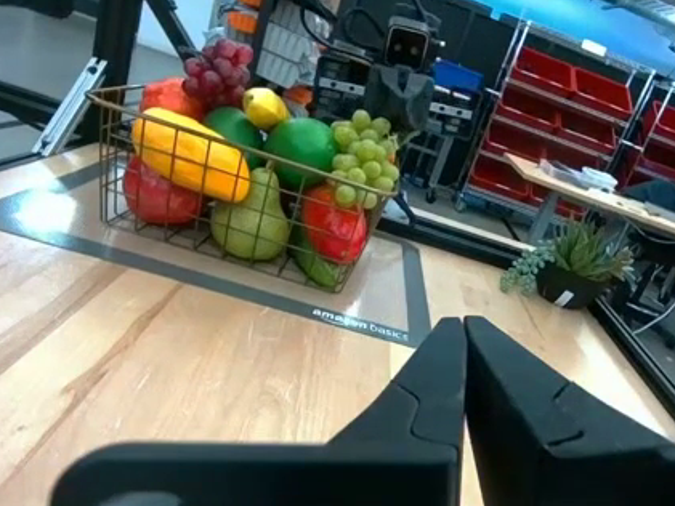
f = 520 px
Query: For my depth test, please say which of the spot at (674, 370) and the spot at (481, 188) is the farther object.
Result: the spot at (481, 188)
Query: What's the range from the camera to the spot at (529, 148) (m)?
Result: roughly 4.25 m
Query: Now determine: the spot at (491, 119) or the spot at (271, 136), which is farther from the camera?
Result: the spot at (491, 119)
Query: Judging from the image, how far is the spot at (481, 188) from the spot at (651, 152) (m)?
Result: roughly 1.55 m
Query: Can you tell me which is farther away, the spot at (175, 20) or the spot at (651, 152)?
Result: the spot at (651, 152)
